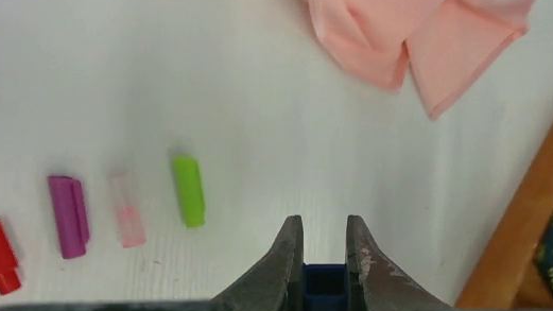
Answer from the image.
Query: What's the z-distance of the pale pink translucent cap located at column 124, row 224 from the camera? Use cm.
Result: roughly 22.4 centimeters
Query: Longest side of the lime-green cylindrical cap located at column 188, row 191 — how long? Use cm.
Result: roughly 4.3 centimeters
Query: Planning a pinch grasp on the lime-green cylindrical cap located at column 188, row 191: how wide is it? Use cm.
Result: roughly 1.5 centimeters
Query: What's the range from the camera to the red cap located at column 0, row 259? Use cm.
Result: roughly 18.7 centimeters
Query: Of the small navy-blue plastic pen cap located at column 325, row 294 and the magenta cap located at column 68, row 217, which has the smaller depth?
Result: the small navy-blue plastic pen cap
